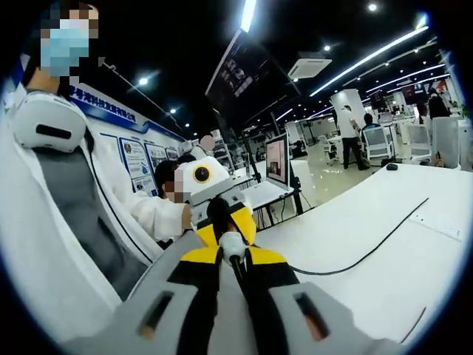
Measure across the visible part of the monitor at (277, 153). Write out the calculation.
Physical span ≈ 24.0 cm
Opposite edges: (277, 136), (277, 185)
Span in the image = 185 − 136 = 49 px
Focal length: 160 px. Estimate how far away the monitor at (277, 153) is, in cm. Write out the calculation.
Depth = focal length × physical span ÷ span in the image = 160 × 24.0 ÷ 49 = 78.4 cm
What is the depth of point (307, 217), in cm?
64.5
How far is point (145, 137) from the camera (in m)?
2.58
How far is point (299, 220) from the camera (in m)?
0.65
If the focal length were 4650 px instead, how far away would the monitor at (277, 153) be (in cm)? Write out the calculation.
Depth = focal length × physical span ÷ span in the image = 4650 × 24.0 ÷ 49 = 2277.6 cm
